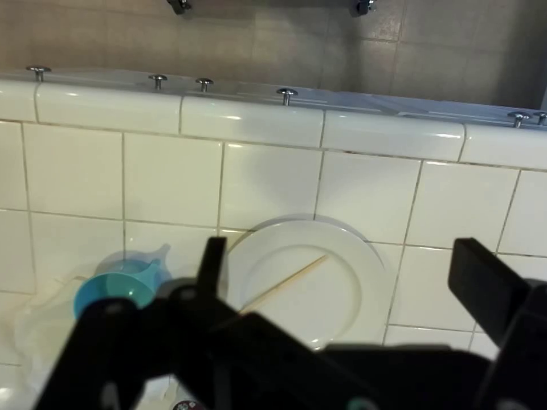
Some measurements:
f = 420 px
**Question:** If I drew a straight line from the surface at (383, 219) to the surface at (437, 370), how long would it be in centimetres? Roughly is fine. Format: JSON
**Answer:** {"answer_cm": 41}

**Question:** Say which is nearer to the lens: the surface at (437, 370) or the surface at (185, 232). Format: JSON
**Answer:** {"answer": "surface at (437, 370)"}

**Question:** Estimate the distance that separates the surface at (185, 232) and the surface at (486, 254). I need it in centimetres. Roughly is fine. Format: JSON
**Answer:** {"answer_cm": 40}

